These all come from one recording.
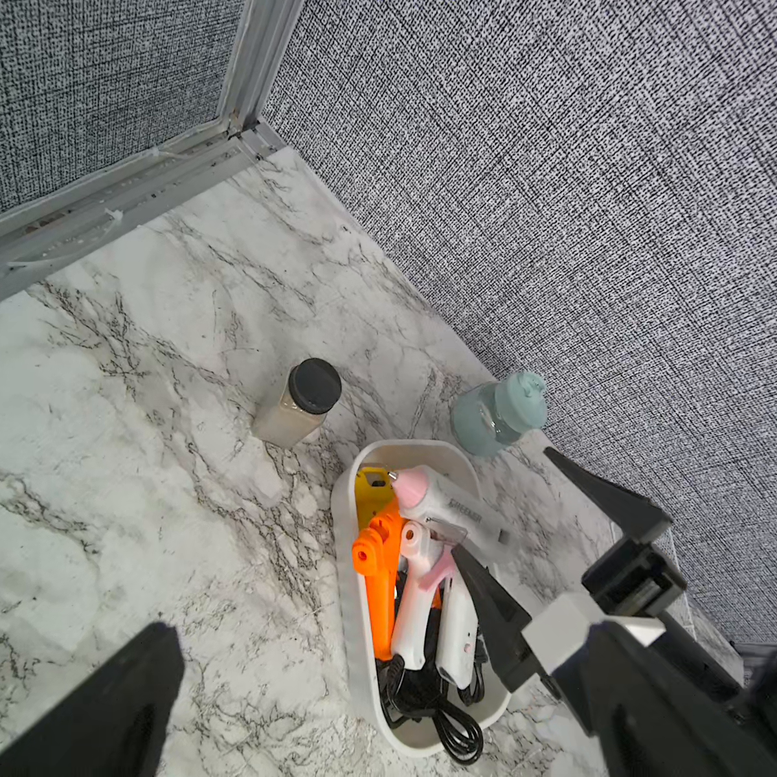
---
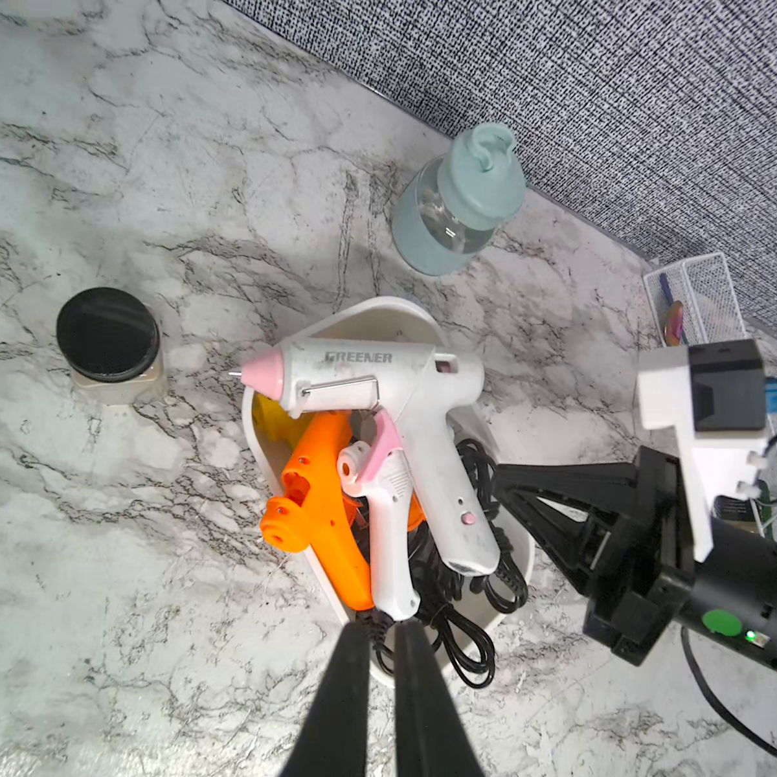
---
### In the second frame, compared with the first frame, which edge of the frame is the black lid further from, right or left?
Right.

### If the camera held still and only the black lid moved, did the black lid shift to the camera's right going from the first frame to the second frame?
No.

